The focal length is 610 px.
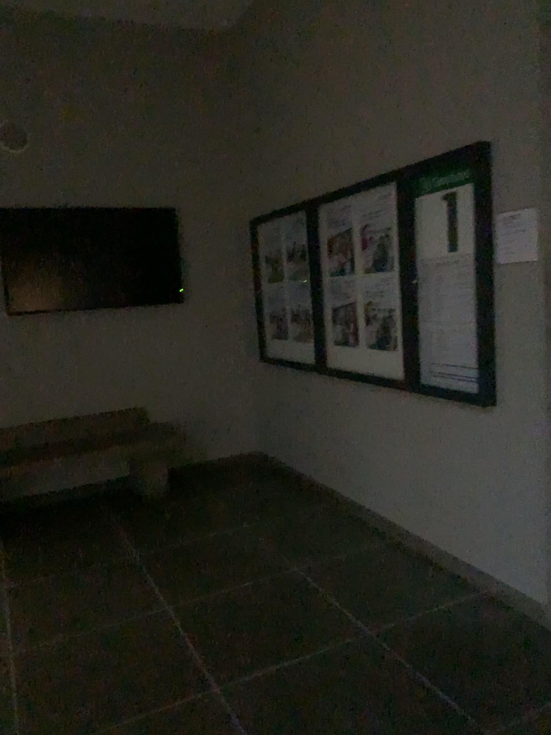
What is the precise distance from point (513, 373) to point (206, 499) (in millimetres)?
2471

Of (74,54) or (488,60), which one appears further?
(74,54)

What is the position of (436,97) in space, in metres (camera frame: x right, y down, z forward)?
(0.74, -1.20, 2.79)

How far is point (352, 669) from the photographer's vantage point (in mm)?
2328

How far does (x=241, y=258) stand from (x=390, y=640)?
3236mm

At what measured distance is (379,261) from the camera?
334cm

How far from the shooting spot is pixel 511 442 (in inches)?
103

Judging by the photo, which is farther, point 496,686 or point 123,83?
point 123,83

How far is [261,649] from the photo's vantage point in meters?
2.49

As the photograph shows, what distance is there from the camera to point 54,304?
438 centimetres

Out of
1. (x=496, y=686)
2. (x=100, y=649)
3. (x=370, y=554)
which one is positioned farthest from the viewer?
(x=370, y=554)

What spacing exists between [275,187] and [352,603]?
290cm

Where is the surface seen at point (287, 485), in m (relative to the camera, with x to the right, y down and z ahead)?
(0.09, 0.94, 4.55)

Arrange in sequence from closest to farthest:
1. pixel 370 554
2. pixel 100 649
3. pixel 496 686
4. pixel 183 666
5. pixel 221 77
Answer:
1. pixel 496 686
2. pixel 183 666
3. pixel 100 649
4. pixel 370 554
5. pixel 221 77

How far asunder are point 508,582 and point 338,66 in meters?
2.85

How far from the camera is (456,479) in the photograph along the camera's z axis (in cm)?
297

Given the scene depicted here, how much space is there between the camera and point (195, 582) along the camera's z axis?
10.1ft

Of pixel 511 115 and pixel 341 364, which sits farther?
pixel 341 364

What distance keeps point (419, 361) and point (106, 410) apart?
2.59 m

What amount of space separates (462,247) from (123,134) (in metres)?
2.92

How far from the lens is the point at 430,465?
124 inches

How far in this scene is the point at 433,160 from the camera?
2834mm

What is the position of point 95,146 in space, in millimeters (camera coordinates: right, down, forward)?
(-1313, -1556, 4457)
